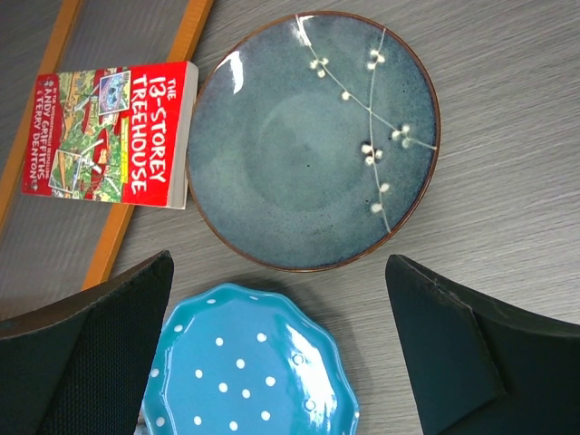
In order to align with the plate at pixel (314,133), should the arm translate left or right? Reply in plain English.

Measured against the claw, the plate at pixel (314,133) lies right.

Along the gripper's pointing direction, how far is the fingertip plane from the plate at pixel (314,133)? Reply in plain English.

For the fingertips to be even with the plate at pixel (314,133), the arm must advance 17.3 centimeters.

